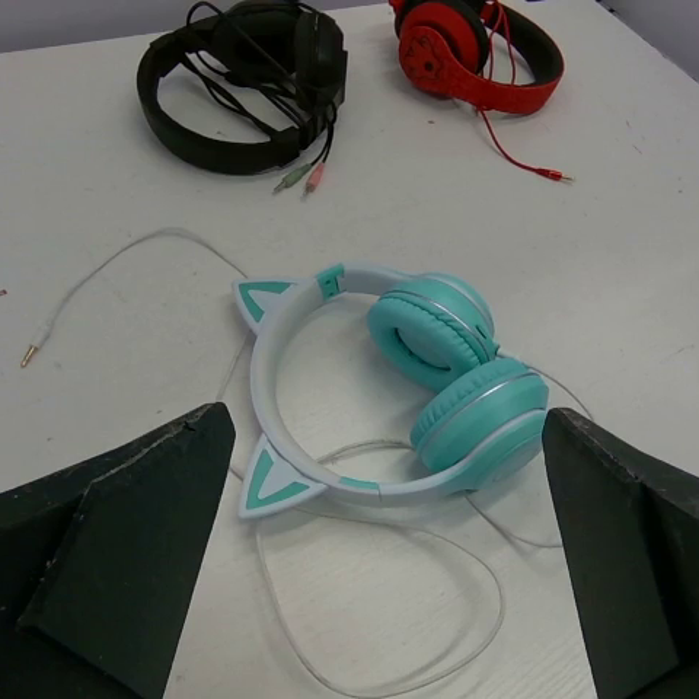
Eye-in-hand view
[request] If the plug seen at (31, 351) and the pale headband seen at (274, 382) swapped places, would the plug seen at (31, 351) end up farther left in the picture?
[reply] No
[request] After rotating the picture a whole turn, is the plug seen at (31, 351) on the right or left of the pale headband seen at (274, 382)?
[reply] Left
